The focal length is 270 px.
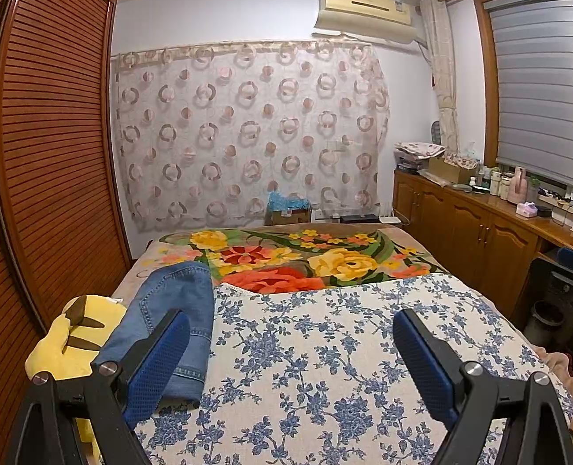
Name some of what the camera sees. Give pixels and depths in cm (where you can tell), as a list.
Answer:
- yellow plush toy [73,341]: 42.7 cm
- blue-flowered white sheet [306,376]: 33.2 cm
- patterned curtain [249,139]: 200.2 cm
- slatted wooden wardrobe [33,165]

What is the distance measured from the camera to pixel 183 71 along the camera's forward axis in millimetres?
1718

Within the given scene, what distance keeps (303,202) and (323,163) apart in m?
0.35

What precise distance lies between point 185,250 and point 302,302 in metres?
0.93

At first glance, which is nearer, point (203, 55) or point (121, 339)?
point (121, 339)

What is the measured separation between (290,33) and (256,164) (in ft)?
3.69

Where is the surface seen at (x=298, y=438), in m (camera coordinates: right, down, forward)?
(0.013, 0.231, 0.242)

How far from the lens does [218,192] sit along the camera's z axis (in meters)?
2.10

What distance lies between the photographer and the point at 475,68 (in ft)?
4.76

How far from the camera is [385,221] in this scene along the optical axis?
2266mm

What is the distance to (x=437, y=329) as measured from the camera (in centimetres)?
39.9

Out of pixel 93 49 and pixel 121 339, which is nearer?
pixel 121 339

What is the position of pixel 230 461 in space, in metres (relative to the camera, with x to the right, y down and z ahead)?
(-0.062, 0.244, 0.210)

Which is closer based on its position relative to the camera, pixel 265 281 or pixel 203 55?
pixel 265 281

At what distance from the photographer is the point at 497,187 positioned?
1427mm

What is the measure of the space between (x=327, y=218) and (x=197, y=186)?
3.610 ft

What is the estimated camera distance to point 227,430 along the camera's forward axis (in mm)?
250

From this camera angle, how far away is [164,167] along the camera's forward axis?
6.423ft
